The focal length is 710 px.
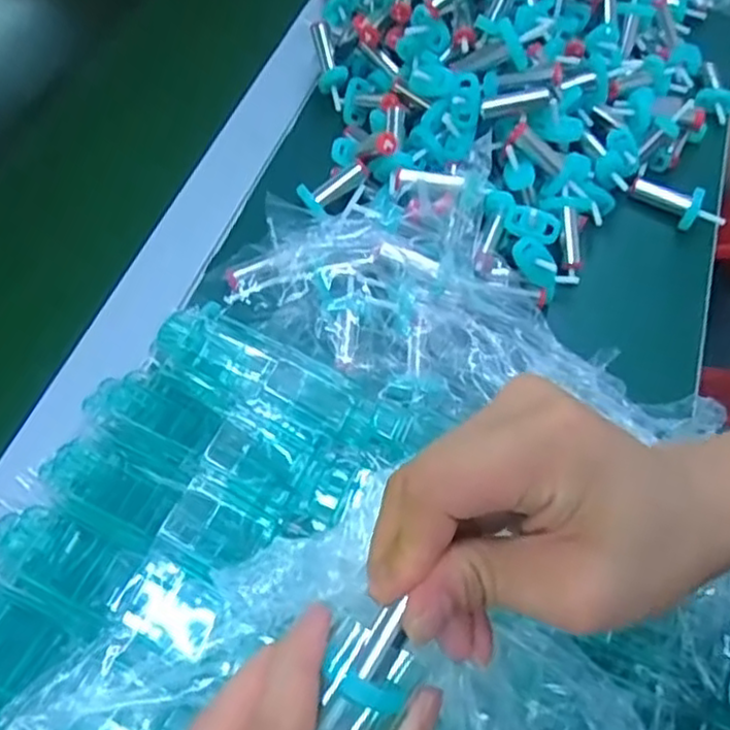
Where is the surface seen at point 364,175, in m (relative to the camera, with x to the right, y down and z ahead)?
(0.000, -0.119, 0.444)

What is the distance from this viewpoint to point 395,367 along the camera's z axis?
0.37 meters

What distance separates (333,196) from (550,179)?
136 millimetres

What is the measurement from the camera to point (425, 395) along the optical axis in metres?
0.36

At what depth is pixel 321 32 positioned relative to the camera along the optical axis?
496 mm

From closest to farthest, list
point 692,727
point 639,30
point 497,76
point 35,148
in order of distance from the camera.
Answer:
1. point 692,727
2. point 497,76
3. point 639,30
4. point 35,148

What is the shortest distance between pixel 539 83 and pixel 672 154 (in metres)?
0.12

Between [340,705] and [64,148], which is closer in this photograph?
[340,705]

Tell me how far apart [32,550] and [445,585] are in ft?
0.64

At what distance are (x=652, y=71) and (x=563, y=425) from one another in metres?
0.41

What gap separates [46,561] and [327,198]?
0.26m

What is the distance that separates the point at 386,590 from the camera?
228 millimetres

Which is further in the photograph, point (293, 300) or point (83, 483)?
point (293, 300)

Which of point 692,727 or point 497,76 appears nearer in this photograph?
point 692,727

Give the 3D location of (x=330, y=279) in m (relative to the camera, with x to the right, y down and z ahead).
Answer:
(-0.018, -0.045, 0.372)

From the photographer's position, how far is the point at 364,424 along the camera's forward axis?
1.186 feet

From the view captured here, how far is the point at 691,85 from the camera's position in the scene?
0.53 metres

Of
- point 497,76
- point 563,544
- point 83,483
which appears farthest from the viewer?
point 497,76

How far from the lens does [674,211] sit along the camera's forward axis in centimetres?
46.9

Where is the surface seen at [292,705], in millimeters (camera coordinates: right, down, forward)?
(-21, 99, 204)

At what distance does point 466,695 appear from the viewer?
280 millimetres

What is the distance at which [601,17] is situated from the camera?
508 millimetres

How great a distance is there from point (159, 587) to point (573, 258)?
0.30m
